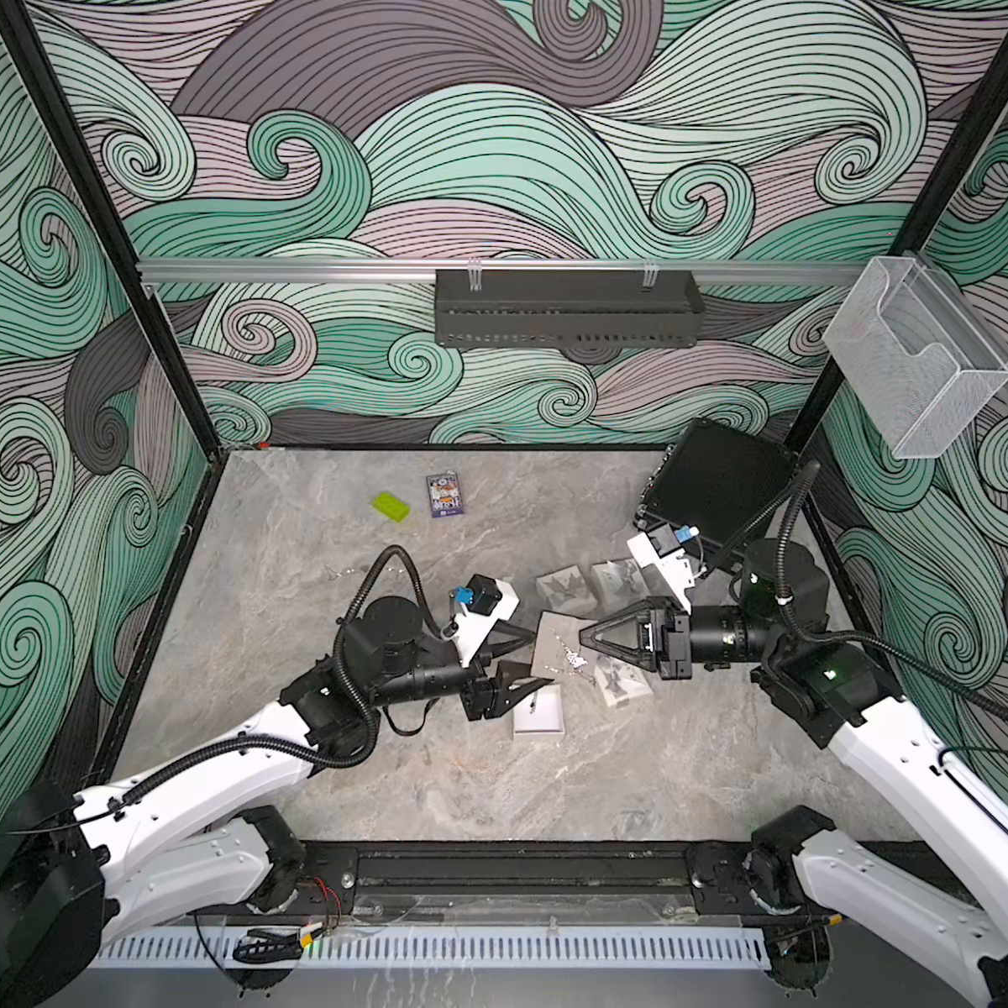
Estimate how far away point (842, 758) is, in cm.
51.3
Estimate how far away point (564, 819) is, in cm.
79.9
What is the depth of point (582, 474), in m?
1.205
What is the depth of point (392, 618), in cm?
57.9
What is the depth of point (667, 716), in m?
0.888
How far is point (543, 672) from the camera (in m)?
0.619
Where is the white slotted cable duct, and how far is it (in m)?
(708, 947), 0.713 m
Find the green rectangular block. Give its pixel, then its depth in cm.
(386, 502), 112.5 cm
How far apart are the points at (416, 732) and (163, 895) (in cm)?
25.5
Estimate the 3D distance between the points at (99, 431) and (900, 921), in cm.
111.0
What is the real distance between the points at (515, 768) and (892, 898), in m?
0.437
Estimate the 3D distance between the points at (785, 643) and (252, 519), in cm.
90.2
